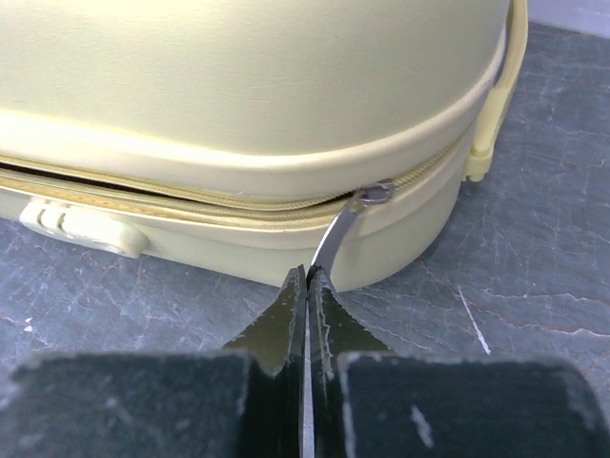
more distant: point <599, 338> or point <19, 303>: point <19, 303>
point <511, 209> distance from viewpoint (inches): 11.2
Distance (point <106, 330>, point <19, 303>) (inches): 3.3
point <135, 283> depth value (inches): 12.1
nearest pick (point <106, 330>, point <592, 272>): point <592, 272>
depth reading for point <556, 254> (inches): 10.2
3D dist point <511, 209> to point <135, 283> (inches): 10.9
